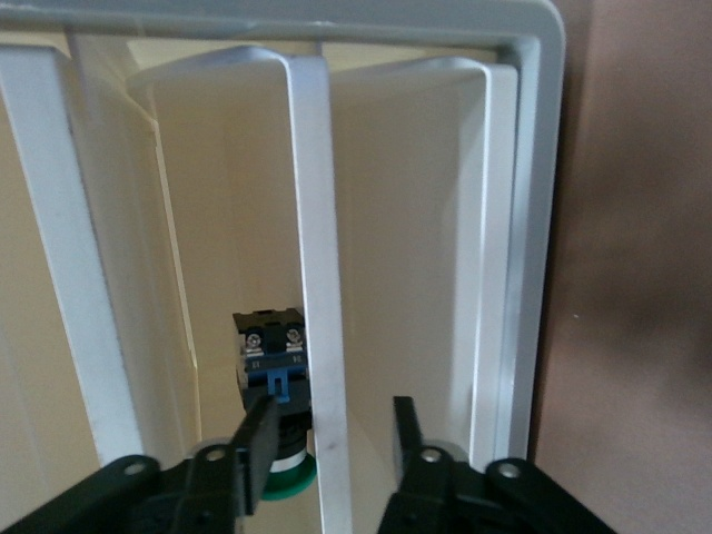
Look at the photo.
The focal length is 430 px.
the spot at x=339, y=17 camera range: 0.11m.
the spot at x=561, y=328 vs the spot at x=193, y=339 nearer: The spot at x=561, y=328.
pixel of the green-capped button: x=274, y=373
